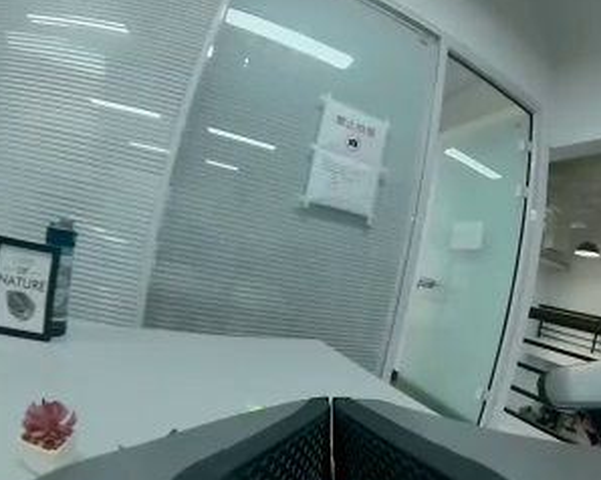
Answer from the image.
What's the camera depth reading for point column 569, row 275?
A: 210 cm B: 417 cm
B
is point column 303, row 343 further away than 200 cm from cam
A: No B: Yes
A
If I'm looking through this camera, how far away is point column 460, row 83?
A: 536 cm B: 159 cm C: 292 cm D: 984 cm
B
what is distance between point column 303, row 343 and point column 464, row 19
A: 856 cm B: 421 cm C: 207 cm
C
How far is point column 291, row 333 located from point column 481, row 140?
A: 187 cm B: 383 cm
A
From where this photo was taken, how far away is point column 481, row 140?
A: 68 cm B: 192 cm C: 321 cm D: 115 cm
B
